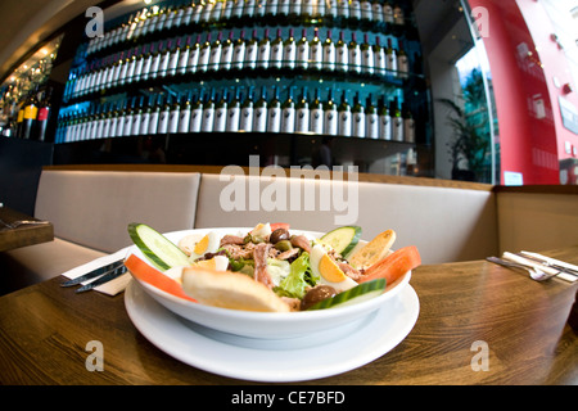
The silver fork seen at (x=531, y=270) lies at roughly 51.1 centimeters from the camera.
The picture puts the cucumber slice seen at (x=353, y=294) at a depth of 22.1 centimeters.
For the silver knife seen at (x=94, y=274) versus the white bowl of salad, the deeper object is the silver knife.
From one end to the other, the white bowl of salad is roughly 27.5 centimeters.
